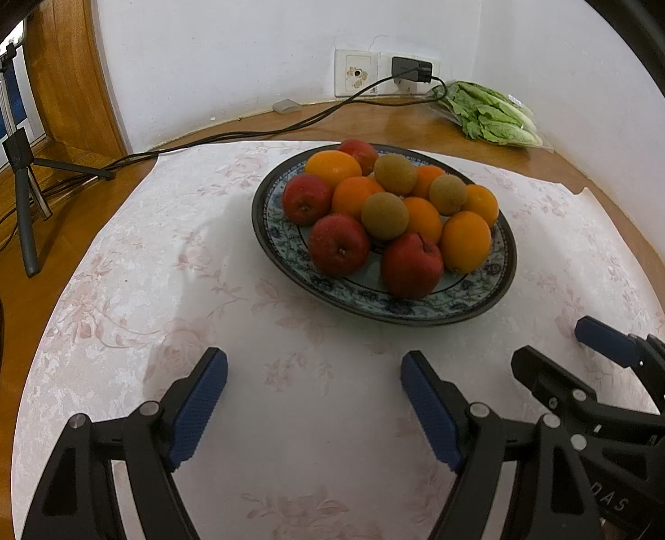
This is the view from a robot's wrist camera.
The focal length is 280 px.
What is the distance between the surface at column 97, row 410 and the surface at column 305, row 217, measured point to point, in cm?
Close to 16.0 cm.
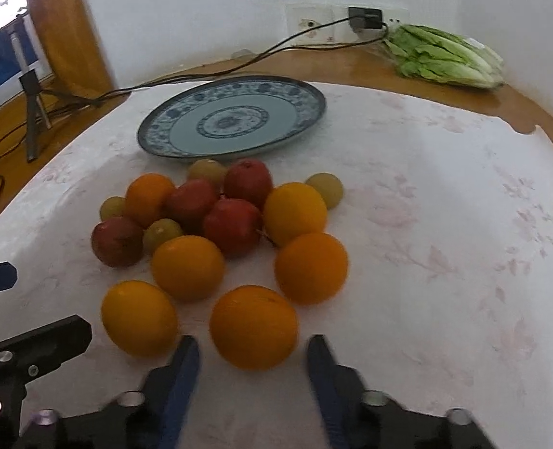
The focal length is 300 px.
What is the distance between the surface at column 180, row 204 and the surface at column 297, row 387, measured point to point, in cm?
Close to 11.3 cm.
